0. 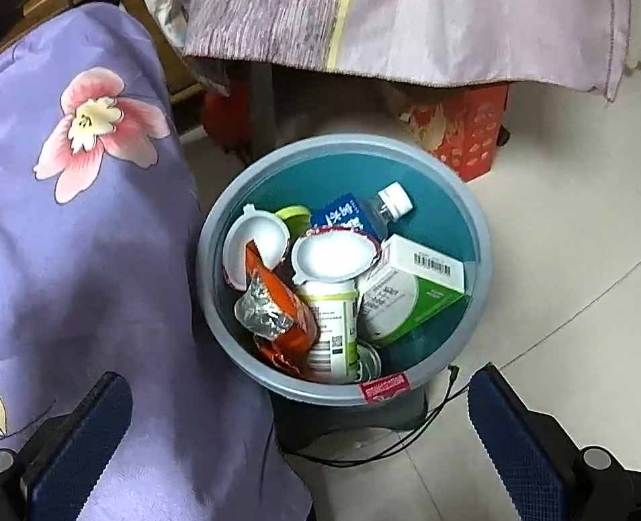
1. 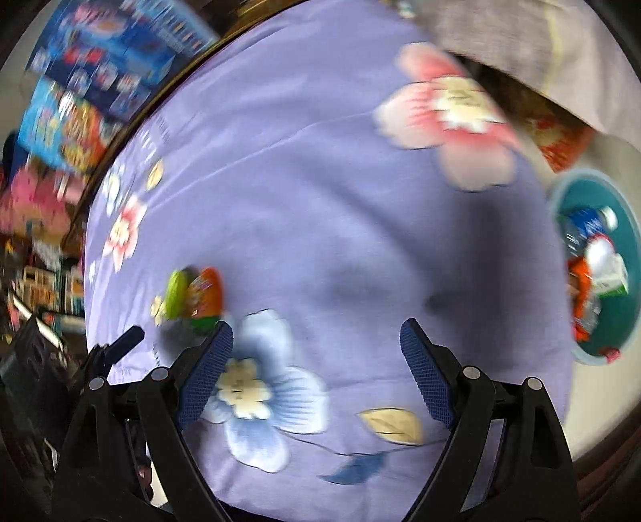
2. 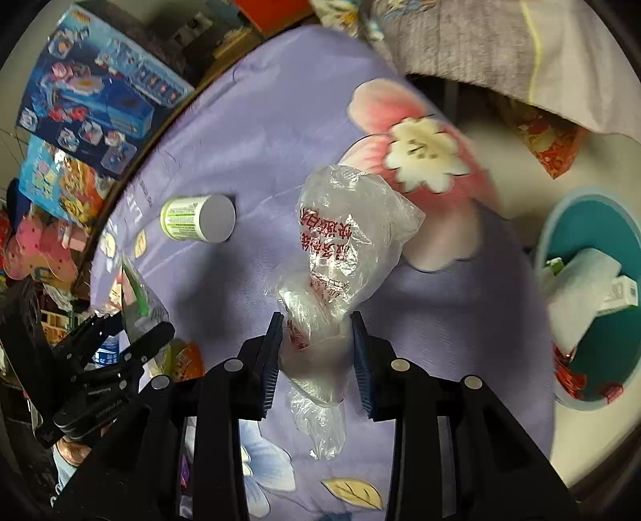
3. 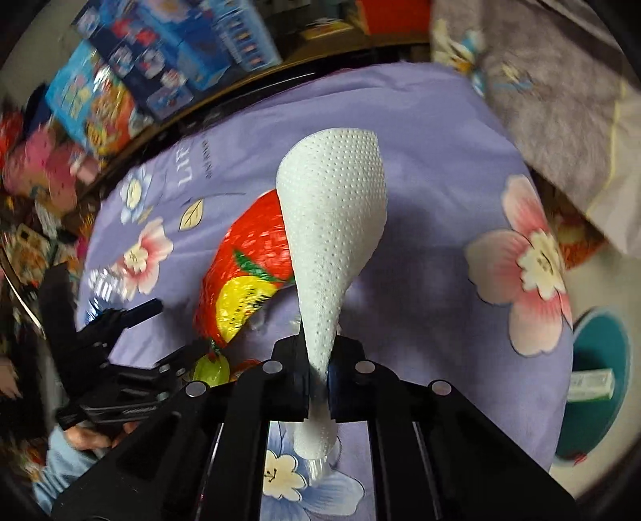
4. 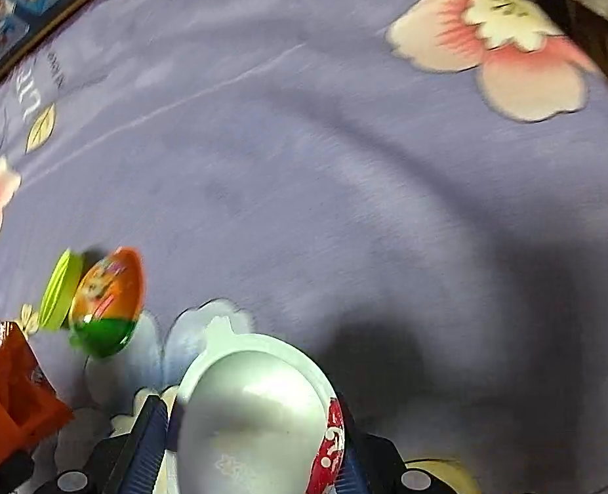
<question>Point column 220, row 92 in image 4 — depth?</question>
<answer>26.8 centimetres</answer>
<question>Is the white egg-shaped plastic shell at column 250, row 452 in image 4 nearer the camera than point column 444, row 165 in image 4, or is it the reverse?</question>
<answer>the white egg-shaped plastic shell at column 250, row 452 in image 4</answer>
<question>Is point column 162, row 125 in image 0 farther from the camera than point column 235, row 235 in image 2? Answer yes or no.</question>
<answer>yes</answer>
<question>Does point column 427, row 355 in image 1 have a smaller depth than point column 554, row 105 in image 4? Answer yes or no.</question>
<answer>yes</answer>
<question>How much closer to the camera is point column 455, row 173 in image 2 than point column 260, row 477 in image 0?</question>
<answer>11.8 centimetres</answer>
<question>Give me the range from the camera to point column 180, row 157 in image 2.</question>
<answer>33.8 centimetres</answer>
